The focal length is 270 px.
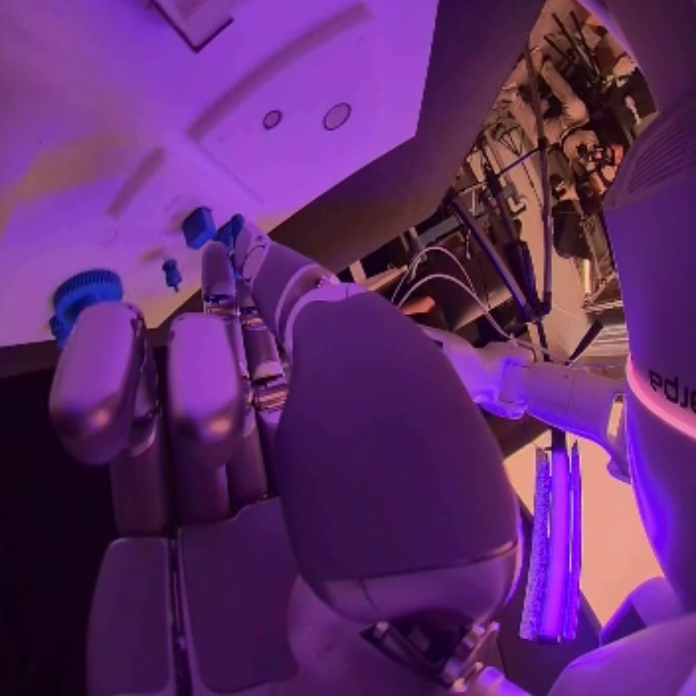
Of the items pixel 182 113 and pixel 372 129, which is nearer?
pixel 182 113

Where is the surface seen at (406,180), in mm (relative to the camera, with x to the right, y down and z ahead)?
(91, -197, 364)

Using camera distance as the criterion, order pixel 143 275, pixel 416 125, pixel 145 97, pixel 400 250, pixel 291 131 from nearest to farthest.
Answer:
pixel 145 97, pixel 291 131, pixel 143 275, pixel 416 125, pixel 400 250

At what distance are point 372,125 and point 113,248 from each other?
218 millimetres

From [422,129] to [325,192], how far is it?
0.122 m

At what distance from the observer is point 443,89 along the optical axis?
0.643 feet

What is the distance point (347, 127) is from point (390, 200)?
250mm

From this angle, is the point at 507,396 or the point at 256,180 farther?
the point at 507,396

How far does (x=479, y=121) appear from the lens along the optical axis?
0.285m

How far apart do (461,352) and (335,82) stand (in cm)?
37.1

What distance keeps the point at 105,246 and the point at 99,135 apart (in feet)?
0.271

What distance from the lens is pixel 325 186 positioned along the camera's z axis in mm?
250

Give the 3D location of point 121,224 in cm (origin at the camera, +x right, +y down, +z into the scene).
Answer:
(-14.4, -6.4, 12.4)

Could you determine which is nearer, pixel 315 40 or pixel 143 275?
pixel 315 40

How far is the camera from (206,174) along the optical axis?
0.140m

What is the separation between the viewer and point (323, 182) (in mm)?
241

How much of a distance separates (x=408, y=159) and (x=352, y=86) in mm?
182

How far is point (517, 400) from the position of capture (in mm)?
449

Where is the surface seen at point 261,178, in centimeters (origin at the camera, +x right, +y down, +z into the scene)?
(-6.3, -10.3, 17.8)

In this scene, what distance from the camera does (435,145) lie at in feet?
0.981

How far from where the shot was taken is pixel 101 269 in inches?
5.62

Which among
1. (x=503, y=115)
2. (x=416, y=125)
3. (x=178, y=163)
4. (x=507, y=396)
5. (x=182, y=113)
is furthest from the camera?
(x=503, y=115)

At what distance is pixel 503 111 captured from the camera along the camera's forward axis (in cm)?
190.1
